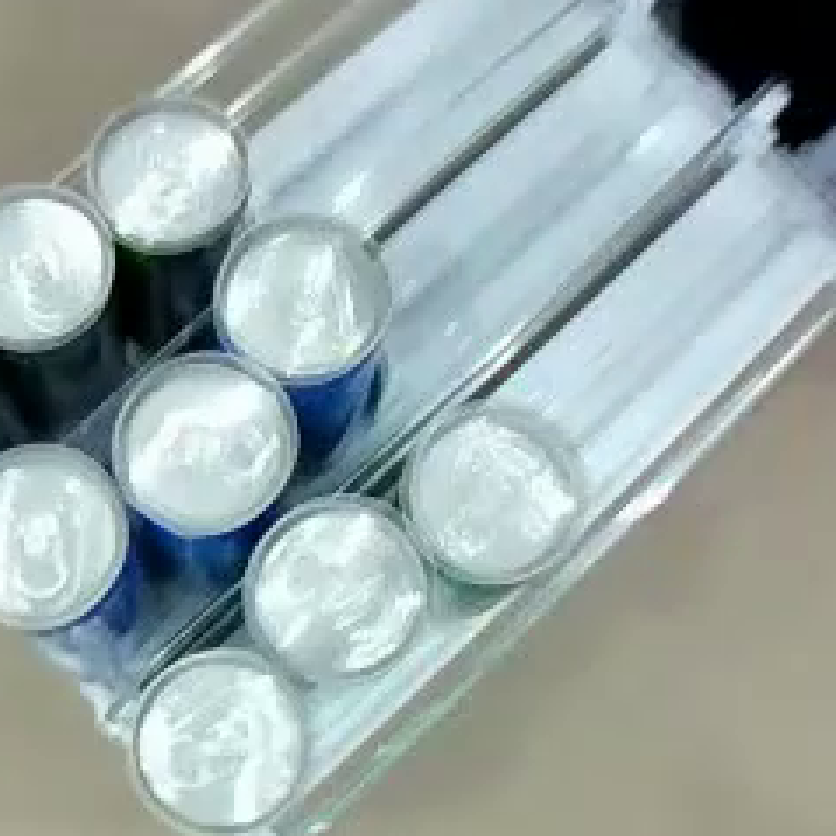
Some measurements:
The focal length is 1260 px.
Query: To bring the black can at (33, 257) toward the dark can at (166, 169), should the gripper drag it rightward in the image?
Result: yes
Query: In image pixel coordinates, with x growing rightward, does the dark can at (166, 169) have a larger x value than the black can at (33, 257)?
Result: yes
